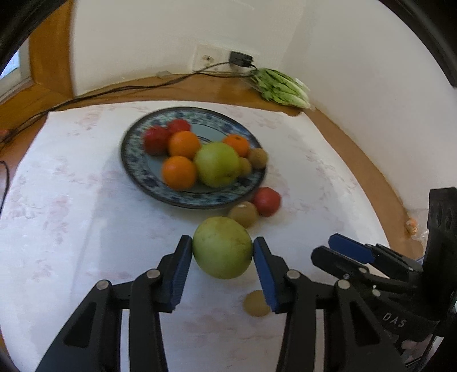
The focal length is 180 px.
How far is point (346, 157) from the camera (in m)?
0.377
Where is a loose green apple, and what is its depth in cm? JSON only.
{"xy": [222, 247], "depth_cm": 10.5}
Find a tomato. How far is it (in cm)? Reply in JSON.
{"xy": [267, 201], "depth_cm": 16.9}
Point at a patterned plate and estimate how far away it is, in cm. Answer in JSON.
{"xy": [134, 160], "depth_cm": 17.0}
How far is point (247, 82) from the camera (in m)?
0.411
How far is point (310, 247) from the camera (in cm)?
17.9
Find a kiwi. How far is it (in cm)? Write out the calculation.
Position in the image: (243, 214)
Edge pixels: (234, 206), (256, 221)
Size in pixels = √((256 - 234)² + (221 - 206)²) = 27 px
Actual size ≈ 2.5 cm
Distance from the camera = focal length × actual size / size in pixels = 180 × 2.5 / 27 = 16.7 cm
